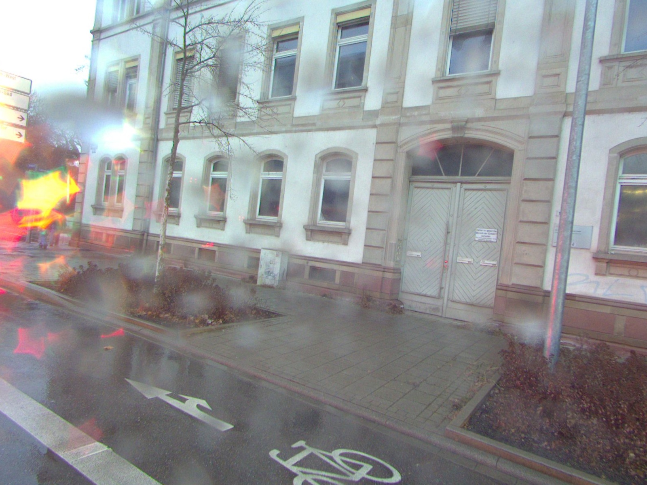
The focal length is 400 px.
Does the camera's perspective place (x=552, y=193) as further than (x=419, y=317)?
No

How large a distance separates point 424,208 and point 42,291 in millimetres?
8242

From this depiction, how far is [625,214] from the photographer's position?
7303mm

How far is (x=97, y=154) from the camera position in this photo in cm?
1798

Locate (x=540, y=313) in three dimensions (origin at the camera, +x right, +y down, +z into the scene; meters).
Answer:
(4.37, 1.36, 7.74)

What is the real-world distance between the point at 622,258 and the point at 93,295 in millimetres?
9895

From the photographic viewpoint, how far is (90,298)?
7.80 m

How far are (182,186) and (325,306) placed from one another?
24.9ft

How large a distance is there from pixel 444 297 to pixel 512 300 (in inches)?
67.5

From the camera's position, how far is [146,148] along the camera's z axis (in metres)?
15.7

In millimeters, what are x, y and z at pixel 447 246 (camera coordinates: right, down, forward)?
(3005, 95, 9480)

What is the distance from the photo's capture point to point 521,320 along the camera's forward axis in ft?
25.9

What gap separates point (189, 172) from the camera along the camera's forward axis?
14.6 metres

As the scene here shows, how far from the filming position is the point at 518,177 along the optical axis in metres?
8.26

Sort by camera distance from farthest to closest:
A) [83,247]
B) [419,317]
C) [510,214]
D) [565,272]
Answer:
1. [83,247]
2. [419,317]
3. [510,214]
4. [565,272]

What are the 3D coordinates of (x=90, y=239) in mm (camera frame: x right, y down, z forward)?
(-9965, -116, 17776)

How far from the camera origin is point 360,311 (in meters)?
9.54

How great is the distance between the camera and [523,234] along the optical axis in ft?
26.3

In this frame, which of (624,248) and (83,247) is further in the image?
(83,247)

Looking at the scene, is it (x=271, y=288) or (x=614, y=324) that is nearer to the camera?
(x=614, y=324)

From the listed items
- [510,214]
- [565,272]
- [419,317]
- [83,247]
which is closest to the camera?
[565,272]

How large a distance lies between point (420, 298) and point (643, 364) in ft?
14.9

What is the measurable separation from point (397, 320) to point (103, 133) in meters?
15.5
